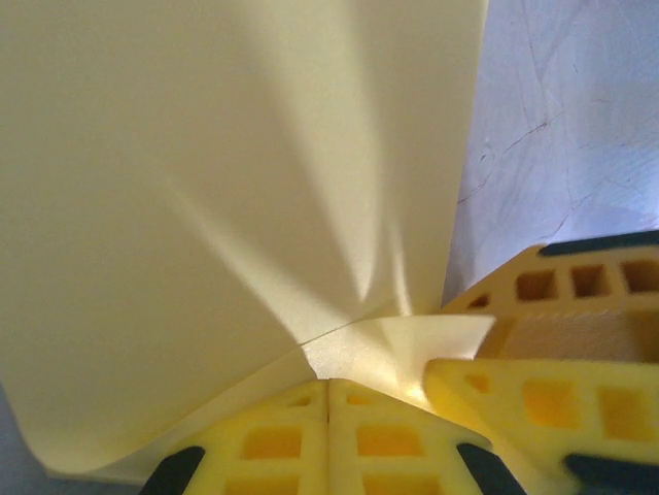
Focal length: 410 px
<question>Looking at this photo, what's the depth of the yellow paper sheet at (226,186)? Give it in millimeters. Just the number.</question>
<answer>63</answer>
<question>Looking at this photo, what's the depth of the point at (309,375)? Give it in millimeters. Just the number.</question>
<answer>89</answer>
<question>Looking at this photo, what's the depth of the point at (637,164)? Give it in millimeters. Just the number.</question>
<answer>217</answer>
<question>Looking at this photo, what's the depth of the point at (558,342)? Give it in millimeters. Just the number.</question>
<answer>102</answer>
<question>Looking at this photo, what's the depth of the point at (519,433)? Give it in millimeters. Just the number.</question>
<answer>79</answer>
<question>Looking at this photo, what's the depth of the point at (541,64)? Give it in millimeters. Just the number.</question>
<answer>117</answer>
